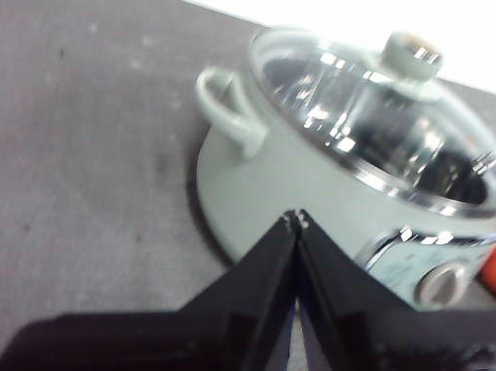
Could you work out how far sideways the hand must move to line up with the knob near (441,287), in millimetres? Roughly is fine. 95 to the right
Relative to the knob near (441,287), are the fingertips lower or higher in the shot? Higher
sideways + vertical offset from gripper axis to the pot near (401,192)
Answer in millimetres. 63 to the right; 54 down
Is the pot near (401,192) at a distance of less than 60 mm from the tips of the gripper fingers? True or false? False
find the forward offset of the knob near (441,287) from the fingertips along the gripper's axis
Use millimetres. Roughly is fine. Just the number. 126
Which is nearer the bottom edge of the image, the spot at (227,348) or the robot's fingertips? The spot at (227,348)
